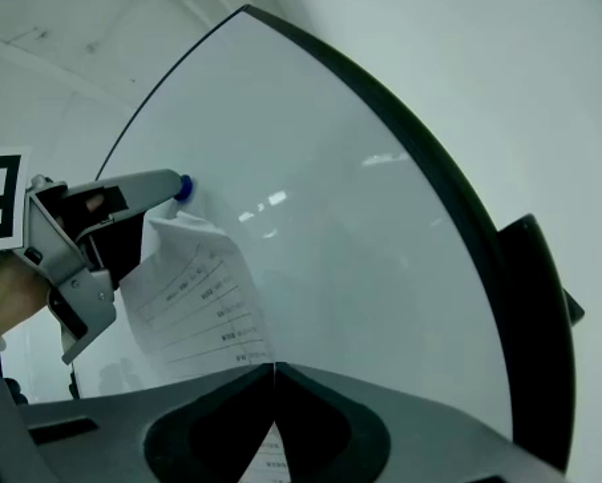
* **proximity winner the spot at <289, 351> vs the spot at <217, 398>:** the spot at <217, 398>
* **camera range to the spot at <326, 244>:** 0.124 meters
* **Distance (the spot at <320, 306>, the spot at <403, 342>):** 0.051 meters
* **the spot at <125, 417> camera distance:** 0.033 meters
